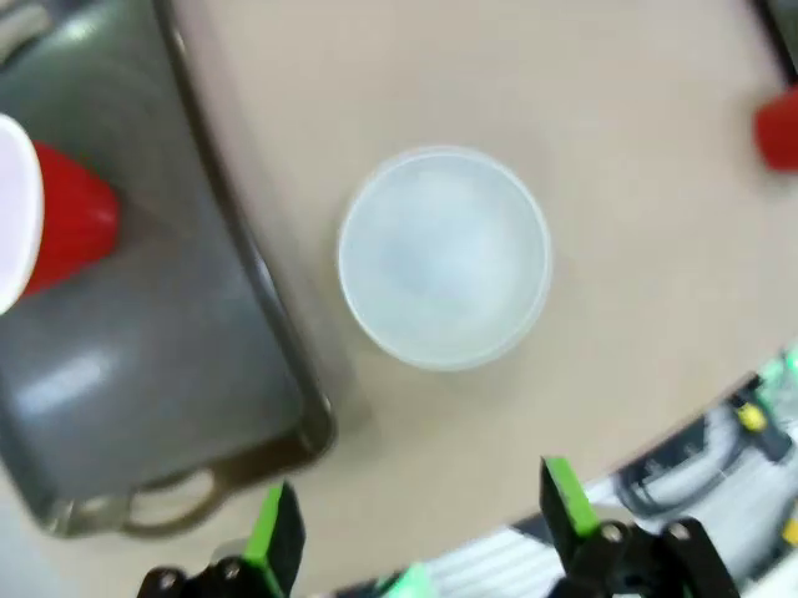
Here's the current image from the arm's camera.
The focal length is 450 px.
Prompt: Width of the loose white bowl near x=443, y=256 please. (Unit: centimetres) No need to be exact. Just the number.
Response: 13

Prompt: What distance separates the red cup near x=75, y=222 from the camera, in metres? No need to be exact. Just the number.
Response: 0.19

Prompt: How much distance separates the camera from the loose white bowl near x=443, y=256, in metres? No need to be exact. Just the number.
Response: 0.26

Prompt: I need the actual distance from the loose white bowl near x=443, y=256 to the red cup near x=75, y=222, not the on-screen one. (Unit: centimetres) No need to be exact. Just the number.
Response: 20

